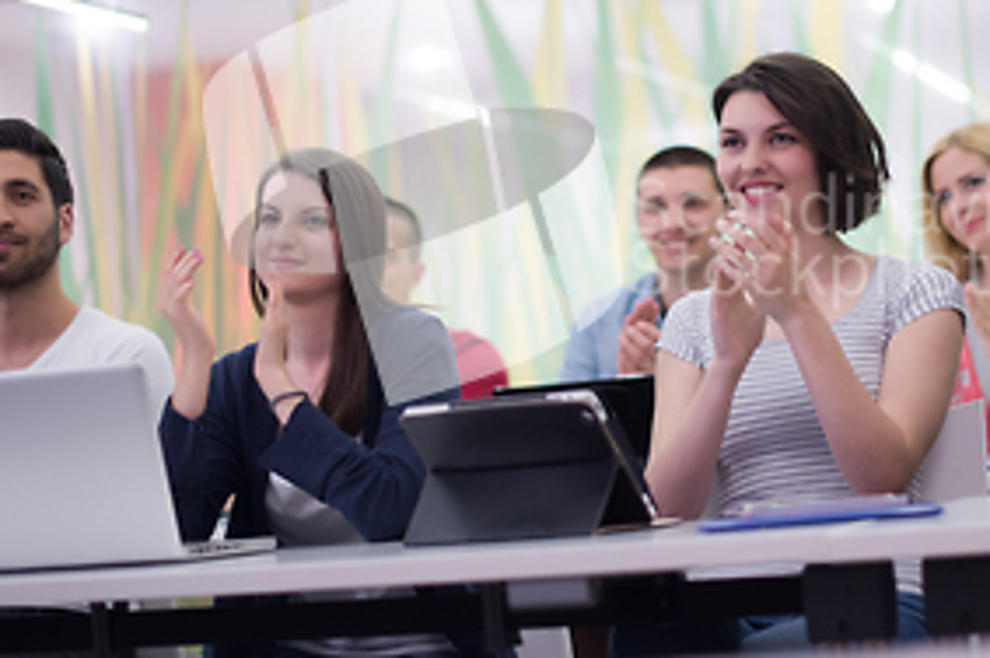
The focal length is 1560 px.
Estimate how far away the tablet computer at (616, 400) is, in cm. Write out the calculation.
Edge pixels: (492, 396), (654, 396)
Physical span: about 20.9 cm
Span in the image = 654 - 492 = 162 px
Depth = focal length * physical span / span in the image = 1560 * 20.9 / 162 = 201.3 cm
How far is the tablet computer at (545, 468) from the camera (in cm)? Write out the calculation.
Edge pixels: (406, 531), (657, 513)
Physical span: about 26.5 cm
Span in the image = sqrt((657 - 406)^2 + (531 - 513)^2) = 252 px
Depth = focal length * physical span / span in the image = 1560 * 26.5 / 252 = 164.0 cm
